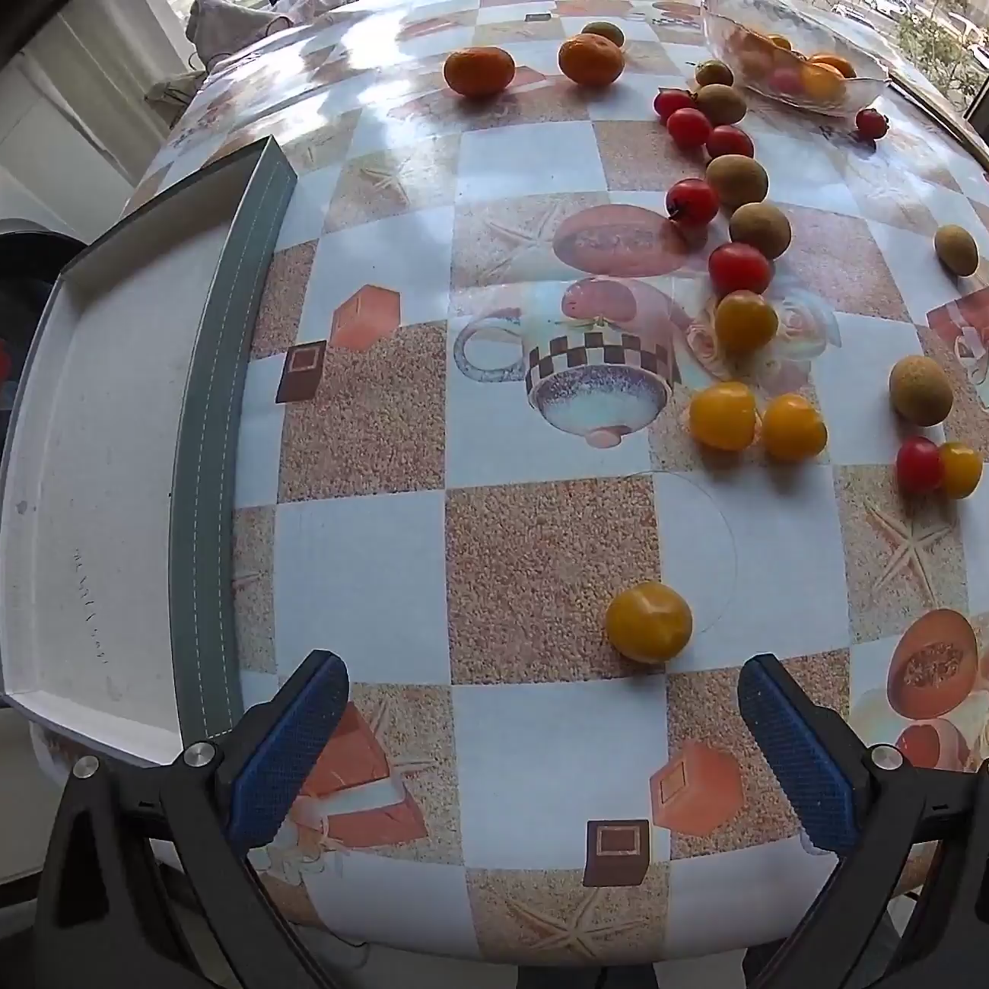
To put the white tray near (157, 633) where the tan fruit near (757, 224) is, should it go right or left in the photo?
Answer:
Right.
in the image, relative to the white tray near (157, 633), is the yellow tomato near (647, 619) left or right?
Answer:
Right.
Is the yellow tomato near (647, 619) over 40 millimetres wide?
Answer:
No.
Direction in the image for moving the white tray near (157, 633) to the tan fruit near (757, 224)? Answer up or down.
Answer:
Up.
